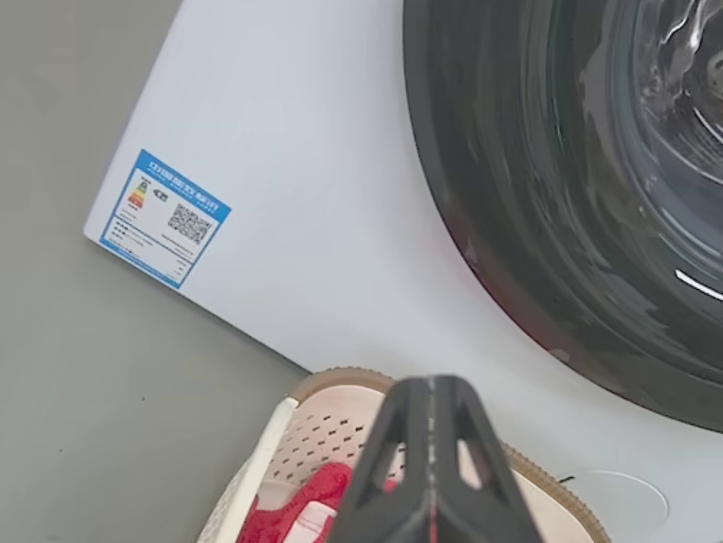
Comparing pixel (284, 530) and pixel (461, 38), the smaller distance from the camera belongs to pixel (461, 38).
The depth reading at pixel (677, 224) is 15.8 inches.
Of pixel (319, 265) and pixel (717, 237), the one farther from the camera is pixel (319, 265).
